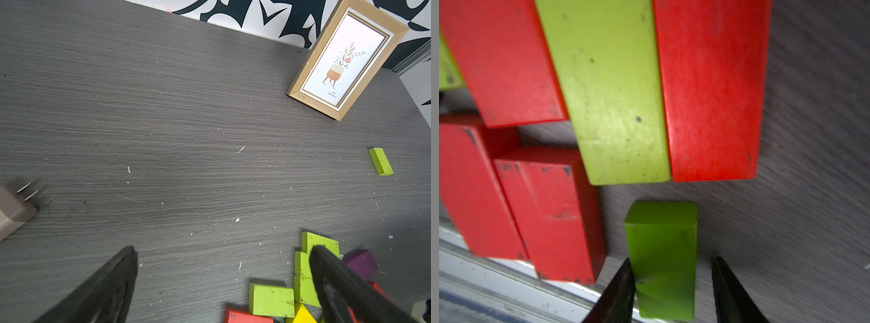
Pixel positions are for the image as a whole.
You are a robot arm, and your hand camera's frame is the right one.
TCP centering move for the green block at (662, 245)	0.007m left, then 0.025m up.
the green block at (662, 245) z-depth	0.076m.
